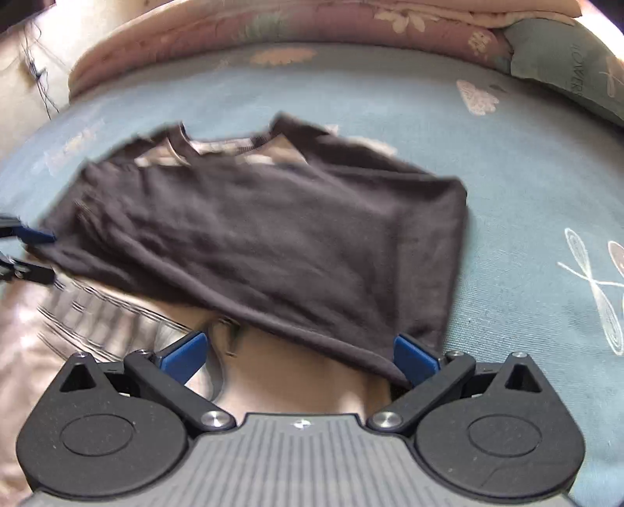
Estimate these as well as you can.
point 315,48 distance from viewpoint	0.510m
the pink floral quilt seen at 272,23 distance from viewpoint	0.536m
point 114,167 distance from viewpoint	0.302m
